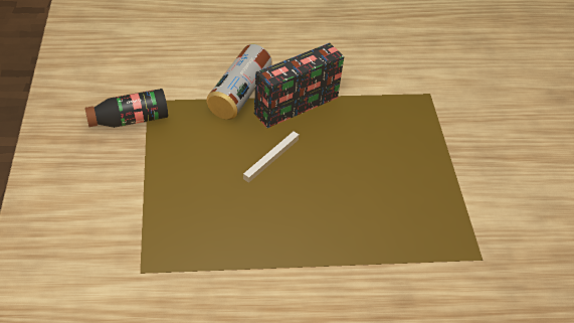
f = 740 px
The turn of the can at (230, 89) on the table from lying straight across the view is 66 deg.
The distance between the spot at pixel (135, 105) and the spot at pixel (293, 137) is 24.0 centimetres.
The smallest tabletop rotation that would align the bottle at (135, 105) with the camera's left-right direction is 18 deg.
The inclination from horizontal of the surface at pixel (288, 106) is 90 deg.
